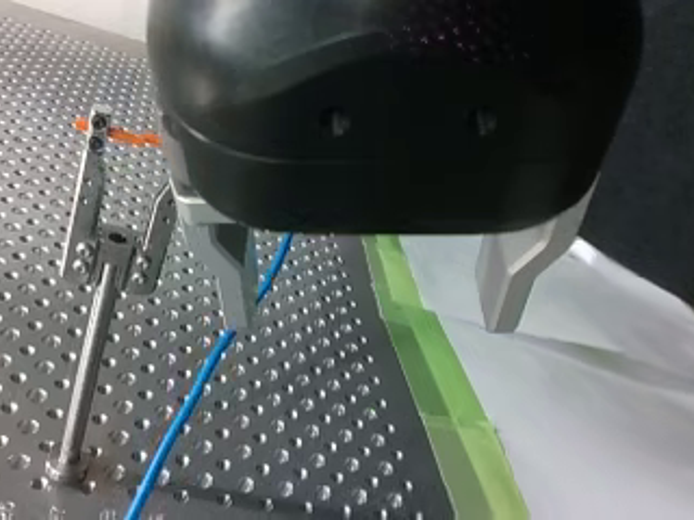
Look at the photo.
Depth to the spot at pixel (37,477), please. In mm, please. 273 millimetres
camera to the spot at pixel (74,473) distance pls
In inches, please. 10.9 inches
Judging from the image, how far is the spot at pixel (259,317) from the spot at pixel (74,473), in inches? 6.6 inches
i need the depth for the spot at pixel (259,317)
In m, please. 0.423 metres
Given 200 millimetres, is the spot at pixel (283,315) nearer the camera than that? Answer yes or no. no
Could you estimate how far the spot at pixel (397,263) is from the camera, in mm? 560 millimetres
